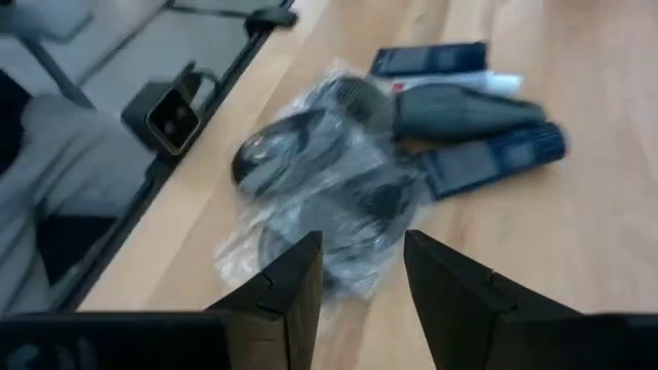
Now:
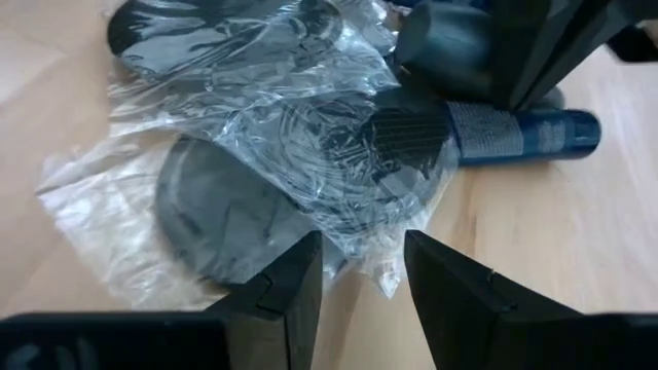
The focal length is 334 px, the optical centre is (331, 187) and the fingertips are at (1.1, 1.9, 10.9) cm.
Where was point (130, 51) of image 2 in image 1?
[243, 182]
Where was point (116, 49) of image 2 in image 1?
[238, 182]
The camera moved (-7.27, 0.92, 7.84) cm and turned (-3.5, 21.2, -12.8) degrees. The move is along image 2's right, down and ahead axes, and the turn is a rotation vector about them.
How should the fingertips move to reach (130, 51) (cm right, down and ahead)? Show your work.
Match in image 1: (243, 182)
Lens distortion: small
Corrected for the turn = (243, 182) rotated by (3.5, -21.2, 12.8) degrees = (96, 120)
Parallax in y = 120 − 51 = 69 px
Pixels from centre = 120 − 187 = -67 px
Depth = (focal length × move down − pixels from centre × move ahead) ÷ parallax = (334 × 0.92 − (-67) × 7.84) ÷ 69 = (307.28 − (-525.28)) ÷ 69 = 832.56 ÷ 69 = 12.1 cm
Right of the camera = (x − centre x) × depth ÷ focal length = (130 − 331) × 12.1 ÷ 334 = -7.3 cm
Down from the camera = (y − centre y) × depth ÷ focal length = (51 − 187) × 12.1 ÷ 334 = -4.9 cm
From the fingertips = (right, down, depth) − fingertips = (-7.3, -4.9, 12.1) − (1.1, 1.9, 10.9) = (-8.4, -6.8, 1.2) cm
Between the fingers? no
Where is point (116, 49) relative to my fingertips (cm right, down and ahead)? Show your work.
Match in image 1: (238, 182)
Lens distortion: small
Corrected for the turn = (238, 182) rotated by (3.5, -21.2, 12.8) degrees = (89, 118)
Parallax in y = 118 − 49 = 69 px
Pixels from centre = 118 − 187 = -69 px
Depth = (focal length × move down − pixels from centre × move ahead) ÷ parallax = (334 × 0.92 − (-69) × 7.84) ÷ 69 = (307.28 − (-540.96)) ÷ 69 = 848.24 ÷ 69 = 12.3 cm
Right of the camera = (x − centre x) × depth ÷ focal length = (116 − 331) × 12.3 ÷ 334 = -7.9 cm
Down from the camera = (y − centre y) × depth ÷ focal length = (49 − 187) × 12.3 ÷ 334 = -5.1 cm
From the fingertips = (right, down, depth) − fingertips = (-7.9, -5.1, 12.3) − (1.1, 1.9, 10.9) = (-9.0, -7.0, 1.4) cm
Between the fingers? no
